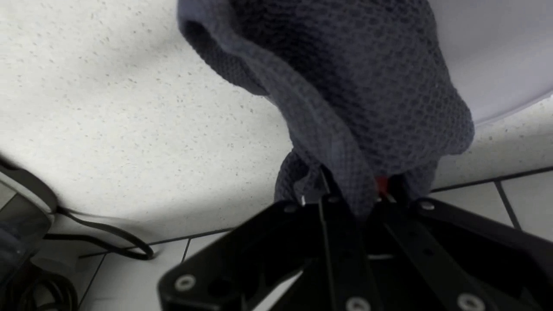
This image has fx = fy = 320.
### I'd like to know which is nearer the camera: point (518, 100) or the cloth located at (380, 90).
The cloth located at (380, 90)

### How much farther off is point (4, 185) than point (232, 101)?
Around 8.7 centimeters

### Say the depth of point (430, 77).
Around 13.5 centimeters

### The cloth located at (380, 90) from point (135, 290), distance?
Around 48.6 centimeters

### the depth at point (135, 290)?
Around 47.3 centimeters

